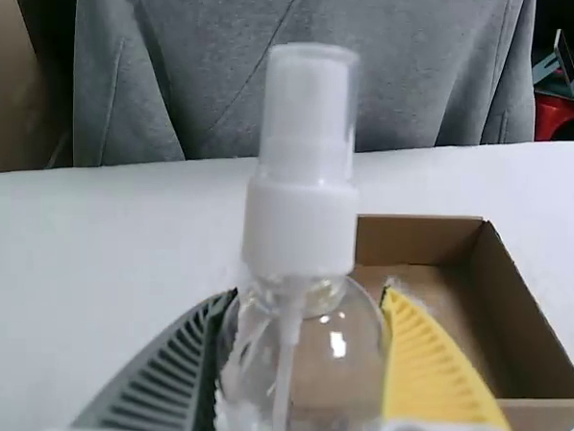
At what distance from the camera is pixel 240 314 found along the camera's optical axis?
130 mm

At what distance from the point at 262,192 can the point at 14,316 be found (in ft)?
0.88

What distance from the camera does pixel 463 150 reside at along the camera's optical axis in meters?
0.51

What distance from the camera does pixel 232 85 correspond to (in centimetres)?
43.3

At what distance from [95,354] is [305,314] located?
217 mm

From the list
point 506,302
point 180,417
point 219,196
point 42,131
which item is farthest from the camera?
point 42,131

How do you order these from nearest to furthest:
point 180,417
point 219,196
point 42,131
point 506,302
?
point 180,417 → point 506,302 → point 219,196 → point 42,131

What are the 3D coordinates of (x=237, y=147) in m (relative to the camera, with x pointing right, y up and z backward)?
(-0.055, 0.075, -0.480)

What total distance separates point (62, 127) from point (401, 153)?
1.16 m

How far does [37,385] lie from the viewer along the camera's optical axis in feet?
0.87

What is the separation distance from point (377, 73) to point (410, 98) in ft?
0.17

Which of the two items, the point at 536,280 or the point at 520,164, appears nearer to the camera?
the point at 536,280

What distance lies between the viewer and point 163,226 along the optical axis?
38.3cm

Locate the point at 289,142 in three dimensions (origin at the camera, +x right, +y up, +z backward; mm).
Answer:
(1, 20, -122)

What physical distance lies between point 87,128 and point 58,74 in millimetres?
1003

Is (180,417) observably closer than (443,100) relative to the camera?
Yes

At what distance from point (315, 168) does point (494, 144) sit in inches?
19.01

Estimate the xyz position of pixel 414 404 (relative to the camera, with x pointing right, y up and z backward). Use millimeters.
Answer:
(31, -46, -106)

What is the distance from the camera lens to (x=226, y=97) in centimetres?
44.2

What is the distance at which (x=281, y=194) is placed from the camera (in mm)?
120

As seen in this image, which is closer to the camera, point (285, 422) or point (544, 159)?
point (285, 422)

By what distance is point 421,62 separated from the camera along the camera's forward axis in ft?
1.48

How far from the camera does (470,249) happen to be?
336 mm
